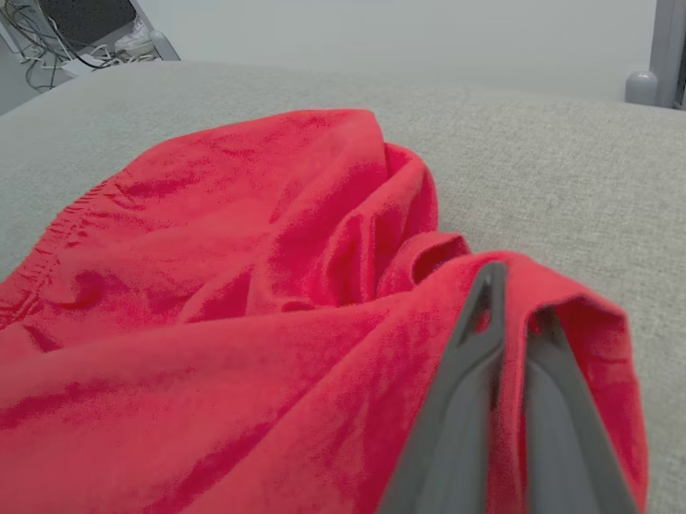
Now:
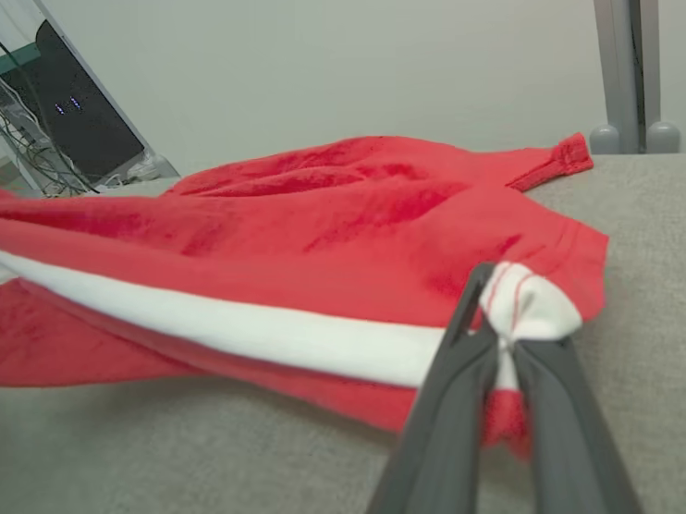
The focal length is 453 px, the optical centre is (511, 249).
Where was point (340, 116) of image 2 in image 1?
[363, 17]
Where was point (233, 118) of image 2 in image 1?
[243, 2]
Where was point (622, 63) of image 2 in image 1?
[678, 8]
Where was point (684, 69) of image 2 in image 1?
out of view
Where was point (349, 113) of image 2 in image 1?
[374, 15]
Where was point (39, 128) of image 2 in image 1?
out of view
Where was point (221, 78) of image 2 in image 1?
out of view
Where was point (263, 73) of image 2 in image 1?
out of view
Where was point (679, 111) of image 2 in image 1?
out of view
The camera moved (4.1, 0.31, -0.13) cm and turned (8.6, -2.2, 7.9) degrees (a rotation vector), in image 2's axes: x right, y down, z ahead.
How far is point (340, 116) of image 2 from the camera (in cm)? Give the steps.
In image 1: (363, 17)
Lens distortion: small
Corrected for the turn = (363, 17) rotated by (-8.6, 2.2, -7.9) degrees = (366, 119)
Shift in x = 366 - 340 = 26 px
Pixels from centre = 366 - 511 = -145 px
Depth = (focal length · move right - pixels from centre · move ahead) / shift = (453 · 4.1 - (-145) · (-0.13)) / 26 = (1857.3 - 18.85) / 26 = 1838.45 / 26 = 70.7 cm
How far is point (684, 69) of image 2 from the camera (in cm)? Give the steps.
In image 1: out of view, so can't triangulate
Estimated depth ≈ 50.3 cm
